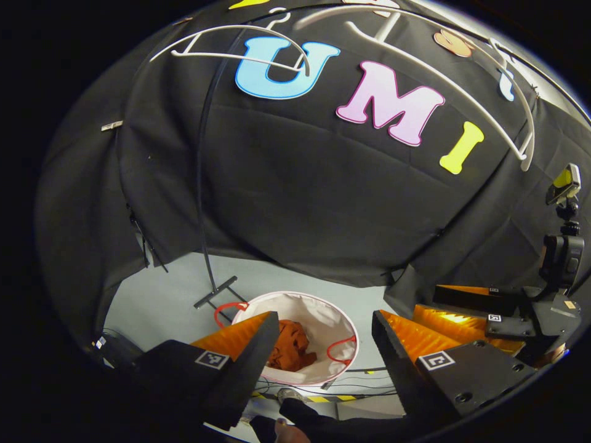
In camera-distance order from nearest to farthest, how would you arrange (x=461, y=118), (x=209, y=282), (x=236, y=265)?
(x=461, y=118)
(x=209, y=282)
(x=236, y=265)

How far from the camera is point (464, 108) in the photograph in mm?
417

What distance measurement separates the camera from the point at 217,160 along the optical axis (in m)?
0.70

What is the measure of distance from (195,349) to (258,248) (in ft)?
3.07

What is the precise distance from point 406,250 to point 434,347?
102.8 cm

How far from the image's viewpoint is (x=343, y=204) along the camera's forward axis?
79.0 cm

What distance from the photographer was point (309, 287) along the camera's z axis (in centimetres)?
105.3

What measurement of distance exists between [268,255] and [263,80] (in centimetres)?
91.5

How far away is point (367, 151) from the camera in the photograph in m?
0.63

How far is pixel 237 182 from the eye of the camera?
758 millimetres

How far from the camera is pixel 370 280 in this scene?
1052mm

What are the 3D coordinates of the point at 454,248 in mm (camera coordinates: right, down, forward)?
(812, 162, 764)

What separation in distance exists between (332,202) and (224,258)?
766 millimetres

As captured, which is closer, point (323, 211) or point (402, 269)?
point (323, 211)

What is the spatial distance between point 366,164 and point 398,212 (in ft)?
1.01

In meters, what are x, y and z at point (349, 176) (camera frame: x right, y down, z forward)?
(0.199, -0.193, 0.704)

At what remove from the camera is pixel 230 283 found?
99.9 centimetres

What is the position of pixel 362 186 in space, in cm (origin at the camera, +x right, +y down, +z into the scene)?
(25.8, -15.6, 72.6)

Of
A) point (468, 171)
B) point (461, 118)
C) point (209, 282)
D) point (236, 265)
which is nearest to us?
point (461, 118)

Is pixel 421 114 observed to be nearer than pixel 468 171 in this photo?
Yes

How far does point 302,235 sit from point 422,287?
27.53 inches

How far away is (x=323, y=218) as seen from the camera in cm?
84.0

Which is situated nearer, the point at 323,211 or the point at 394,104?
the point at 394,104
